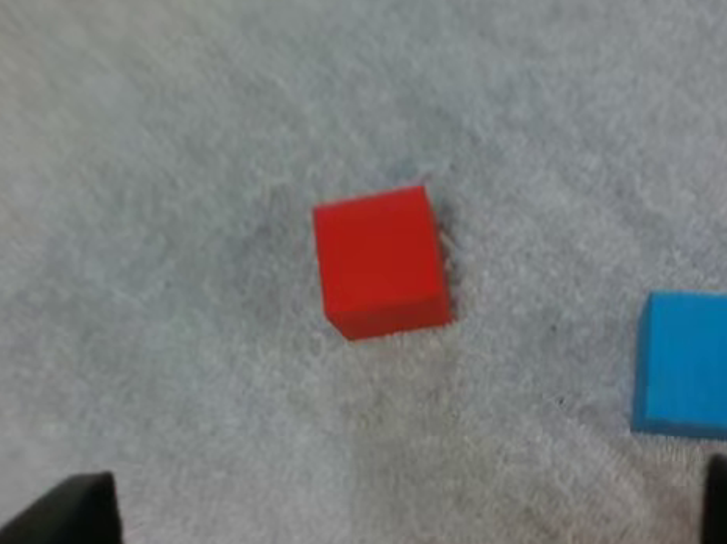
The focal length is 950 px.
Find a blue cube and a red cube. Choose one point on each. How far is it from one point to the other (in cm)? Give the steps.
Blue cube: pixel (713, 363), depth ≈ 26.9 cm
Red cube: pixel (382, 263), depth ≈ 29.5 cm
Gap in the image plane ≈ 9.7 cm
Depth gap = 29.5 − 26.9 = 2.6 cm
Total distance = √(gap in the image plane² + depth gap²) = √(9.7² + 2.6²) = 10.0 cm
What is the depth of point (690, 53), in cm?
33.0
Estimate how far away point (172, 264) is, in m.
0.35
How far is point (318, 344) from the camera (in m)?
0.33
